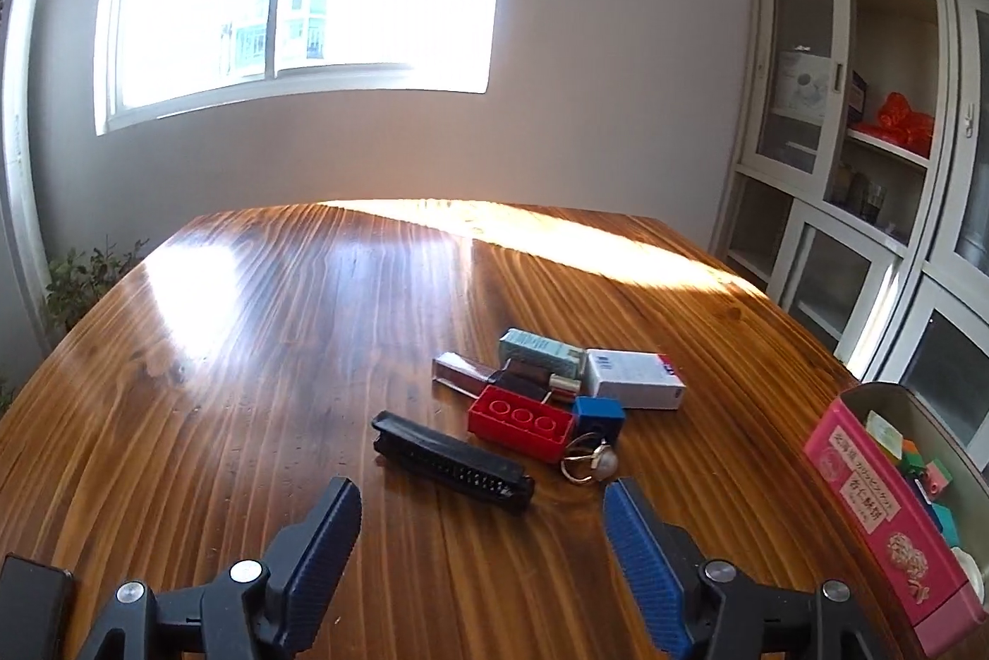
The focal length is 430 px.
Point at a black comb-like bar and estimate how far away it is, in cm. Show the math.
Pixel: (451, 460)
Endpoints: (377, 432), (532, 495)
Apparent span = √((532 − 377)² + (495 − 432)²) = 167 px
Physical span ≈ 9.8 cm
Distance from the camera = focal length × physical span / apparent span = 430 × 9.8 / 167 = 25.2 cm
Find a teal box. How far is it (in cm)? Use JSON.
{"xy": [541, 351], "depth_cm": 33.5}
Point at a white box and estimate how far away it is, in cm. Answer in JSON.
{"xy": [635, 378], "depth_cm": 31.2}
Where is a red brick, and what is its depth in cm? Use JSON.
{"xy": [520, 422], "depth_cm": 27.1}
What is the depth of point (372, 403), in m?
0.304
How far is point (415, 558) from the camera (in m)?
0.210
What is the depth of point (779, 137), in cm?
110.6
